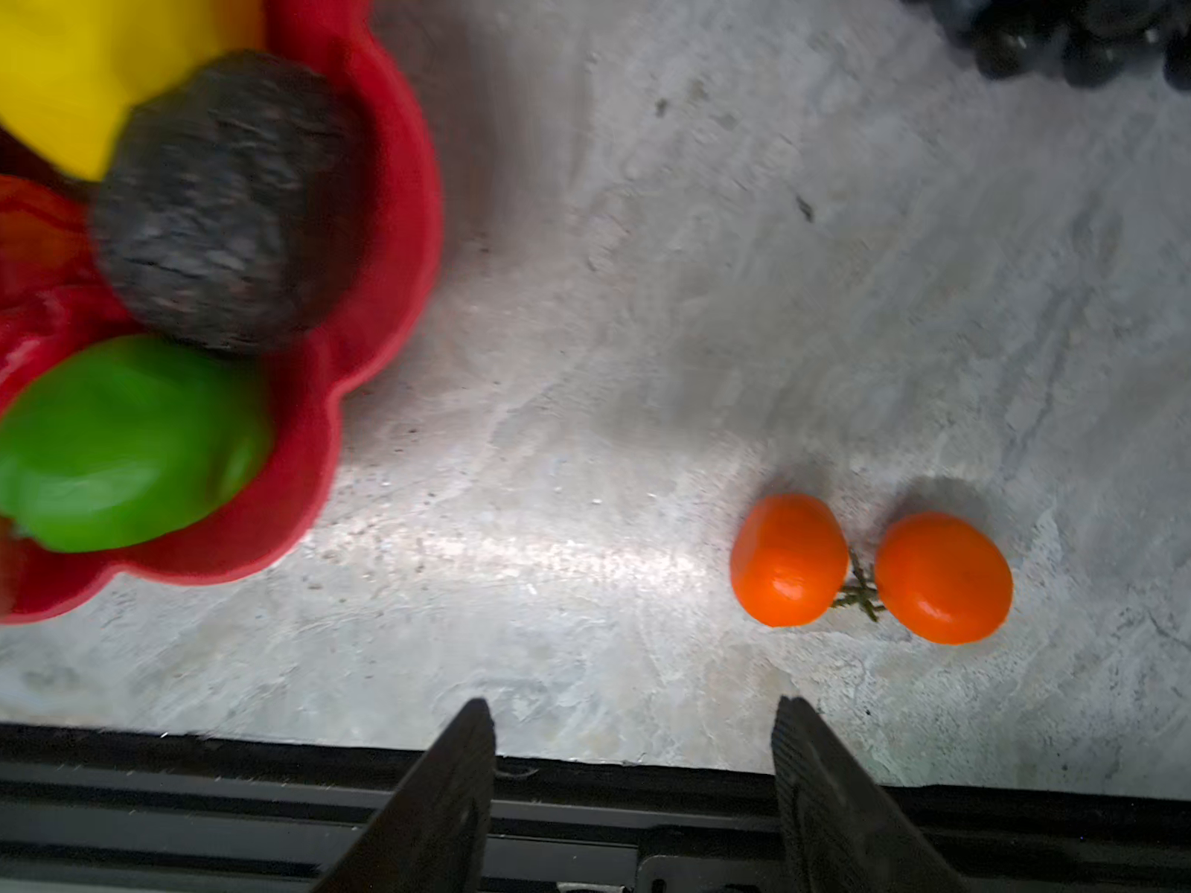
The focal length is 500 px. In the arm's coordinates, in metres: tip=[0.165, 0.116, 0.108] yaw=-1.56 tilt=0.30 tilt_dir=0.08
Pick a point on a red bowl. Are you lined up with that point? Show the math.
Red bowl: pixel (322, 35)
Spot straight below the gripper: (633, 527)
Offset right in the image ≈ -0.092 m
Offset up in the image ≈ 0.153 m
Image right, in the arm's axes = (cos(yaw), sin(yaw)) = (cos(-1.56), sin(-1.56)) = (0.011, -1.000)
Image up, in the arm's axes = (-sin(yaw), cos(yaw)) = (1.000, 0.011)
Move = offset right * image right + offset up * image up = -0.092 * (0.011, -1.000) + 0.153 * (1.000, 0.011) = (0.152, 0.094) m
Goal = tip + move = (0.165, 0.116) + (0.152, 0.094) = (0.317, 0.210) m
Distance to move = sqrt(0.152^2 + 0.094^2) = 0.179 m
Lined up (within 0.02 m)? 0.179 >= 0.02, so no
